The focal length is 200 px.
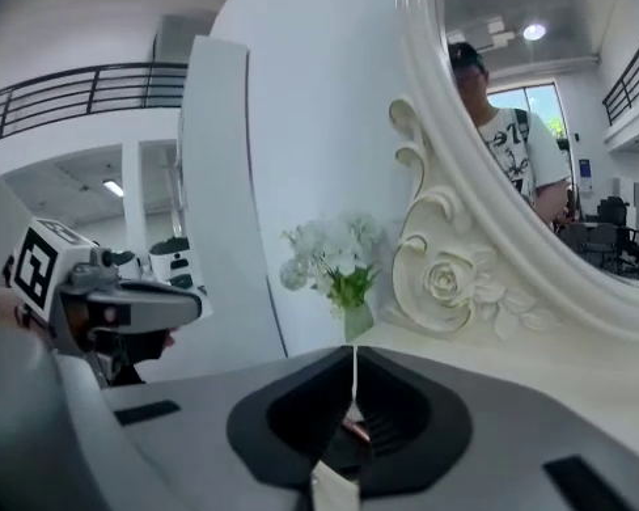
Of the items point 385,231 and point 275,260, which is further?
point 275,260

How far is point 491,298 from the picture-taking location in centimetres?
17.0

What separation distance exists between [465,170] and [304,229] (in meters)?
0.21

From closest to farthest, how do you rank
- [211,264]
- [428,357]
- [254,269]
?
[428,357] < [211,264] < [254,269]

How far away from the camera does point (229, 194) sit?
742mm

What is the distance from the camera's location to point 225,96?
0.66 meters

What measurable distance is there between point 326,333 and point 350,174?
0.45 metres

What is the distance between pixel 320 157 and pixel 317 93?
0.516ft

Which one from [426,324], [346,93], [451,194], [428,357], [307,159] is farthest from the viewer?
[307,159]

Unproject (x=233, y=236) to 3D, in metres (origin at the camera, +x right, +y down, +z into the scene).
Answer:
(-0.339, -0.073, 0.768)

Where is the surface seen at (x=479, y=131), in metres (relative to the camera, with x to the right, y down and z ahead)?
(0.157, -0.127, 0.138)

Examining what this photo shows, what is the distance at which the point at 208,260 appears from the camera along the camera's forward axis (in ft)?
2.36

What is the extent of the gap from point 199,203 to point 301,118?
48.2 cm

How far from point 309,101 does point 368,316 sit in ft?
1.63

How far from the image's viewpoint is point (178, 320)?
0.544 ft

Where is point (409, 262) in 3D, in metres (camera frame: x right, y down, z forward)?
(0.121, 0.010, 0.250)

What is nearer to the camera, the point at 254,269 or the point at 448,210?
the point at 448,210

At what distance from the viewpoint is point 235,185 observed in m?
0.75

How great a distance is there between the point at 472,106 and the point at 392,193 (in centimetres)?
17.5

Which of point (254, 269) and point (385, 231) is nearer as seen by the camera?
point (385, 231)

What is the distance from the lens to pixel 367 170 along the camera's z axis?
13.05 inches

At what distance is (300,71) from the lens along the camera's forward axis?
411 millimetres

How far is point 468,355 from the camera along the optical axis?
0.19 metres
